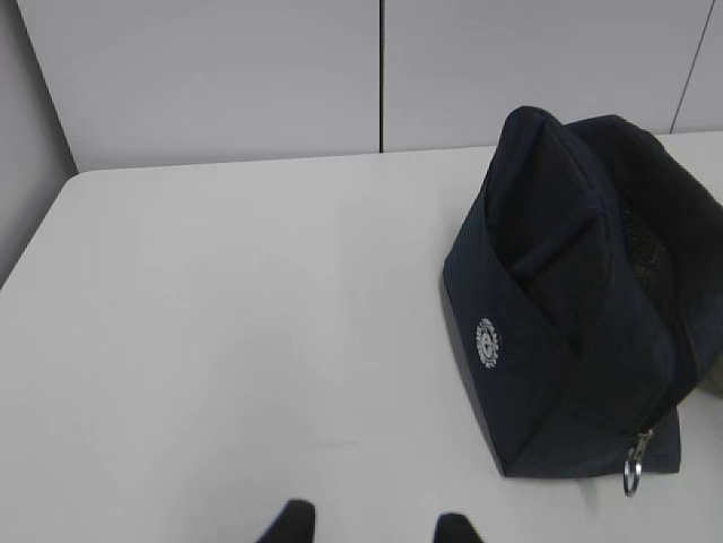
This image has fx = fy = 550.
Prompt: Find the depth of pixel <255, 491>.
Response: 36.4 cm

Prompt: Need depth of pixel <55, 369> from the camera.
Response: 44.4 cm

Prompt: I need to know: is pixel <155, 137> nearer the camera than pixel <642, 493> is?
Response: No

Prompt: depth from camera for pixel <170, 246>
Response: 55.5 cm

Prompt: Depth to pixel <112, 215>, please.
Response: 59.7 cm

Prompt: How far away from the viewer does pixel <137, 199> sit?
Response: 61.8 cm

